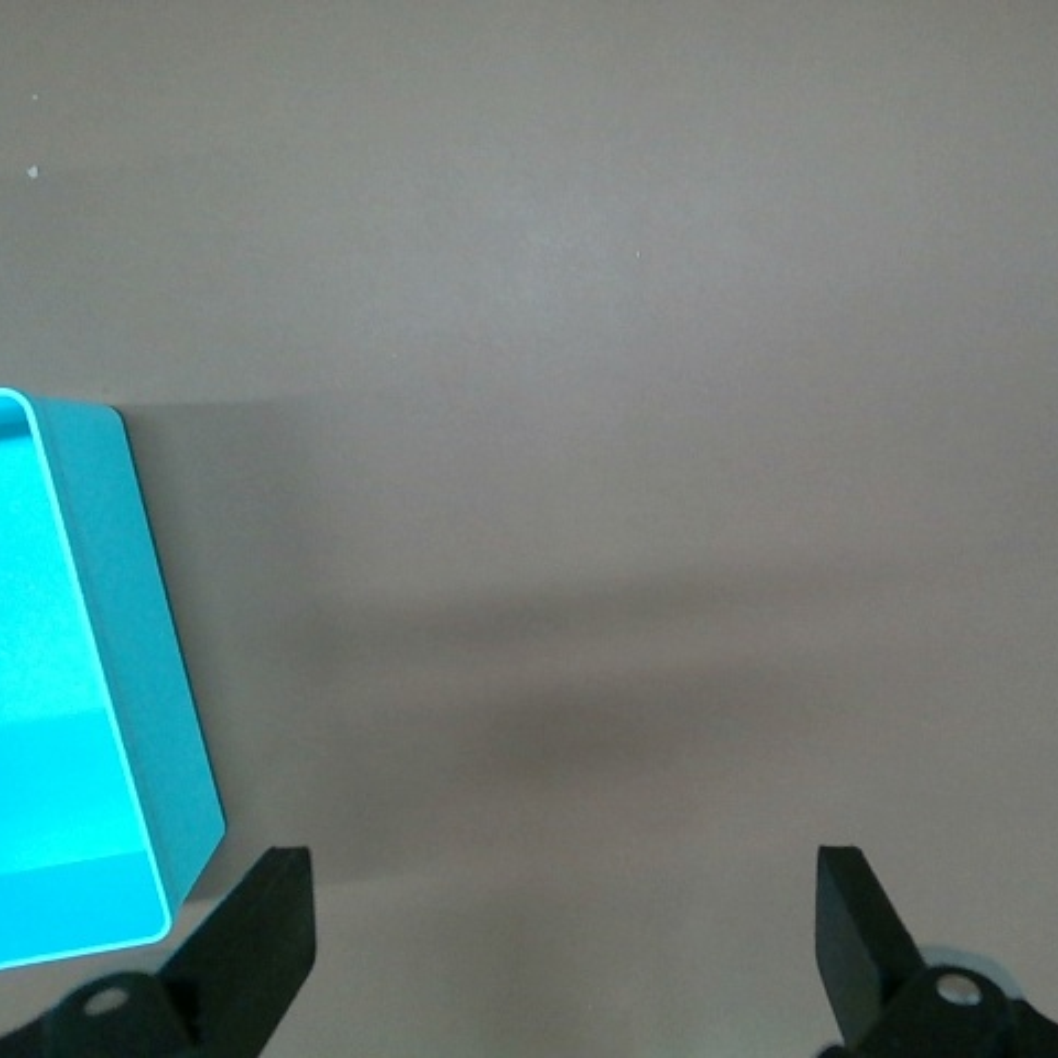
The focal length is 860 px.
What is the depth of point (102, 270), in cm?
52.6
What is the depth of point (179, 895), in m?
0.51
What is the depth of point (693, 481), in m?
0.56
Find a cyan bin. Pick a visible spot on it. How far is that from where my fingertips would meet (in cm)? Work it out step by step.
Where the fingertips would meet: pixel (568, 861), depth ≈ 16.4 cm
Cyan bin: pixel (65, 799), depth ≈ 58.8 cm
Forward = object depth − fingertip depth = 58.8 − 16.4 = 42.4 cm
Right of the fingertips ≈ -37.7 cm
Down from the fingertips ≈ 11.9 cm
Straight-line distance = √(forward² + right² + down²) = √(42.4² + (-37.7)² + 11.9²) = 58.0 cm
